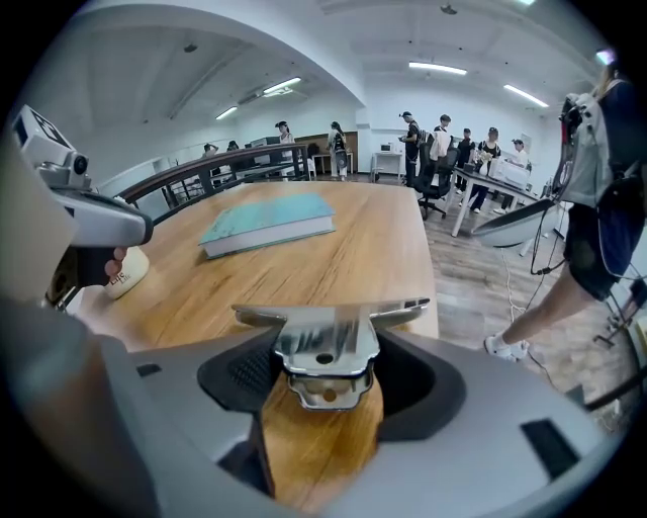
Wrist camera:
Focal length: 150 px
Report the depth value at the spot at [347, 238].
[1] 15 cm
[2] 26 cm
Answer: 2
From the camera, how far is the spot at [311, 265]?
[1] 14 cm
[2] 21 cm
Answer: 2
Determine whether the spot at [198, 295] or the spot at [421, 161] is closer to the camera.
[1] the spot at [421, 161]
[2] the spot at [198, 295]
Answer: 2
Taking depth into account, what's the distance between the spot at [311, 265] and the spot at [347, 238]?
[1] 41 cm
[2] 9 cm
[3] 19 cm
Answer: 2
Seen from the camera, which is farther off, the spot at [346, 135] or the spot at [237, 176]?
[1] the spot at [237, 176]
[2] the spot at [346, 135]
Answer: 2
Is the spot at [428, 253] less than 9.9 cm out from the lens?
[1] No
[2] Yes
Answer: 1
